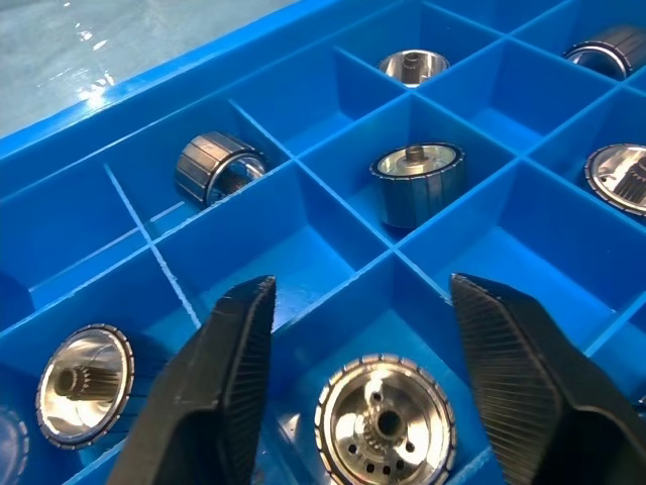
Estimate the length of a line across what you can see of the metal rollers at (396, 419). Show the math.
Real span ≈ 3.8 cm
Edges: (315, 419), (454, 419)
Span in the image = 454 - 315 = 139 px
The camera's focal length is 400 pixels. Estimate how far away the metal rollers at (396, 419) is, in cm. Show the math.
Distance = focal length × real span / span in the image = 400 × 3.8 / 139 = 10.9 cm
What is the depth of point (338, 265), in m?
0.16
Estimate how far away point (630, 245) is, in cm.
12.1
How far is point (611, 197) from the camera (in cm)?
13.6
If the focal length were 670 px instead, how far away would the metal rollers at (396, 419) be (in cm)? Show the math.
Distance = focal length × real span / span in the image = 670 × 3.8 / 139 = 18.3 cm
